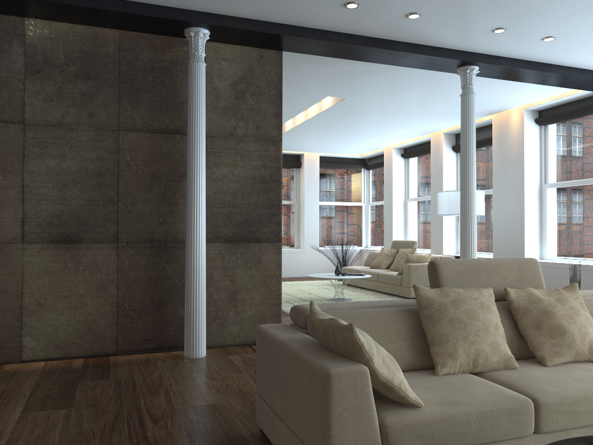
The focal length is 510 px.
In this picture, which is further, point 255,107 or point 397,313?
point 255,107

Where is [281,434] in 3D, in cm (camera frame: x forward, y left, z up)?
(240, 7, -99)

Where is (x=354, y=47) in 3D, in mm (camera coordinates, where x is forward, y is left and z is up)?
(4978, -559, 1698)

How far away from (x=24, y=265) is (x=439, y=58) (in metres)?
4.40

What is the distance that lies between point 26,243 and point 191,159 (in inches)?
61.1

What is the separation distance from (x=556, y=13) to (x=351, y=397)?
159 inches

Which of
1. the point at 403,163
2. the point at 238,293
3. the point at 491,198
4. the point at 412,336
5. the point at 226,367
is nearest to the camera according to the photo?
the point at 412,336

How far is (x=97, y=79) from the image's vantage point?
453cm

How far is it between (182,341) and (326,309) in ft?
7.93

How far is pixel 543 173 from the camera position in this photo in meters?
7.96

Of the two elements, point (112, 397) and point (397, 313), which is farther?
point (112, 397)

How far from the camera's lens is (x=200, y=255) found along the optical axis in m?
4.52

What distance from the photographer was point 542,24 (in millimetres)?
4679

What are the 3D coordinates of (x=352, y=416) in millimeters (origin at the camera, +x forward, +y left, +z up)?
(1953, -213, -737)

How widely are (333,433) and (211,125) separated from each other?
3533mm

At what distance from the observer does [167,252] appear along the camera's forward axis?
4.71m

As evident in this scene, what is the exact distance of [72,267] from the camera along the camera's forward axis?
4436 millimetres

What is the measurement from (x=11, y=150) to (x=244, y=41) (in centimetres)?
225

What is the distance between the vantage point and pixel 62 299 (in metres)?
4.40

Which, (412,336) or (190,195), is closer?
(412,336)

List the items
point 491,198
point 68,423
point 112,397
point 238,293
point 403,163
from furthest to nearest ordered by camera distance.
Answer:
point 403,163
point 491,198
point 238,293
point 112,397
point 68,423

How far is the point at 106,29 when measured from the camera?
4560 millimetres

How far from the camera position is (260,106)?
16.5ft
